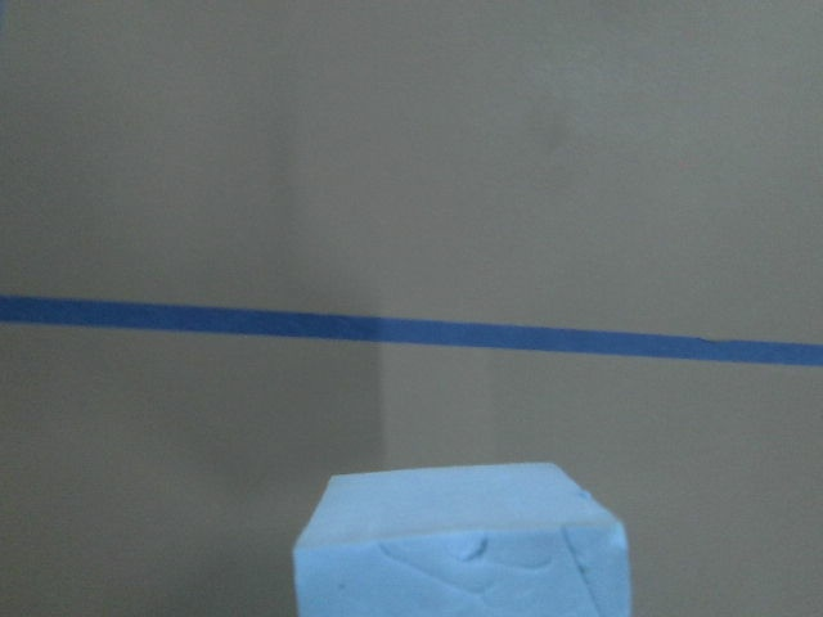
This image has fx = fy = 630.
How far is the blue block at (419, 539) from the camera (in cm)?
14.6
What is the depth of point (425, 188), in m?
0.254
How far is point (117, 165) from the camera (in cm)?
23.7
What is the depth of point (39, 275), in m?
0.231
